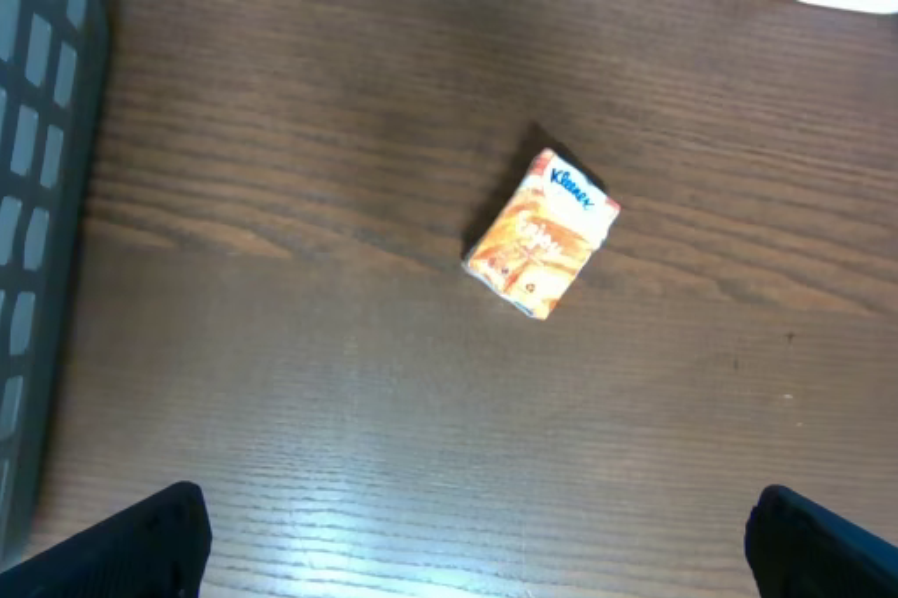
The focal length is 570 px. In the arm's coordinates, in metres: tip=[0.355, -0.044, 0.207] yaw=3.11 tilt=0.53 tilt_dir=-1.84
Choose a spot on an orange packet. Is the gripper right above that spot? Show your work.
Orange packet: pixel (542, 239)
Going straight down, the gripper lands at: (419, 400)
Offset right in the image ≈ 0.059 m
Offset up in the image ≈ 0.084 m
Image right, in the arm's axes = (cos(yaw), sin(yaw)) = (cos(3.11), sin(3.11)) = (-1.000, 0.032)
Image up, in the arm's axes = (-sin(yaw), cos(yaw)) = (-0.032, -1.000)
Move = offset right × image right + offset up × image up = 0.059 × (-1.000, 0.032) + 0.084 × (-0.032, -1.000) = (-0.062, -0.082) m
Target = tip + move = (0.355, -0.044) + (-0.062, -0.082) = (0.293, -0.126) m
Distance to move = √((-0.062)² + (-0.082)²) = 0.103 m
Lined up (within 0.02 m)? 0.103 ≥ 0.02, so no
